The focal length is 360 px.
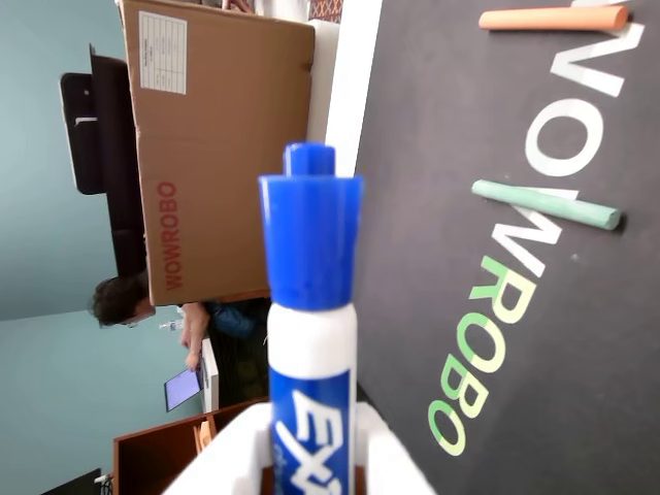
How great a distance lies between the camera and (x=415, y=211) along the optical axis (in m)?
0.289

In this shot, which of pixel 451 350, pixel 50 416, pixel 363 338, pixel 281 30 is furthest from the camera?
pixel 50 416

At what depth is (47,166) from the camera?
2203 mm

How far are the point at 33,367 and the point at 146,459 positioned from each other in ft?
3.675

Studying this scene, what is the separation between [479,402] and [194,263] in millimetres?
431

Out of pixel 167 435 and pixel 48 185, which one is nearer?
pixel 167 435

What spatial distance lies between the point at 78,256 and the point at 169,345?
2.951 feet

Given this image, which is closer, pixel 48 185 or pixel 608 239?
pixel 608 239

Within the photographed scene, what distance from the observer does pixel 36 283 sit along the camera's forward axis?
2.457 meters

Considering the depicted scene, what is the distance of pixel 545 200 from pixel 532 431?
13.5cm

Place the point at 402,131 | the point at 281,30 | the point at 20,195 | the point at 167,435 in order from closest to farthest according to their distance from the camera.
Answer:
the point at 402,131
the point at 281,30
the point at 167,435
the point at 20,195

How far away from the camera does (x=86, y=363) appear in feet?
7.264

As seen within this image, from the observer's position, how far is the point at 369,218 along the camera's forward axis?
1.141ft

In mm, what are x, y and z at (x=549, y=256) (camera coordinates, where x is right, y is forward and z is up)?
(120, 195, -2)

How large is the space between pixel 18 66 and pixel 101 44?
46.2cm

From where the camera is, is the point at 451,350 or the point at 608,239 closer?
the point at 608,239

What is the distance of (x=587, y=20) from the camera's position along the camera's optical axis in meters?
0.162

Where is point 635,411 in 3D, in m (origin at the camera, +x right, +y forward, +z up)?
(0.142, 0.163, -0.074)

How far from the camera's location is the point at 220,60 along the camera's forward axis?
0.430 m

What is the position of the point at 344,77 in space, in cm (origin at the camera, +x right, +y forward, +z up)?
(1.7, 36.7, 17.9)

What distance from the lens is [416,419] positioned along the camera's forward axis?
30.9 cm

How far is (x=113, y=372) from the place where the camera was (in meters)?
2.178

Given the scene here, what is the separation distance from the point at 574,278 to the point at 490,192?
0.066 metres
